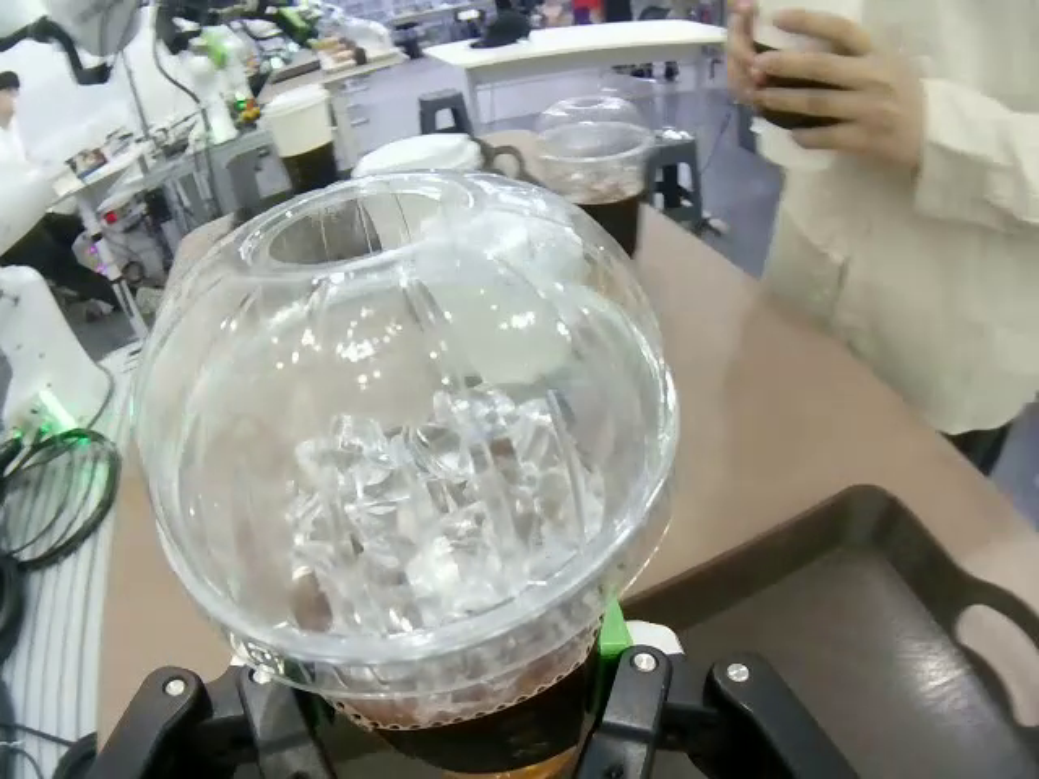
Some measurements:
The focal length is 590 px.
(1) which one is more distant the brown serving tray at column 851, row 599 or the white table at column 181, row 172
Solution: The white table.
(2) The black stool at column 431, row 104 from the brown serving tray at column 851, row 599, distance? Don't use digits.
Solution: One hundred forty-one inches.
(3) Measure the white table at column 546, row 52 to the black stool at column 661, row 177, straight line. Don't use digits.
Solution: Thirty-one inches.
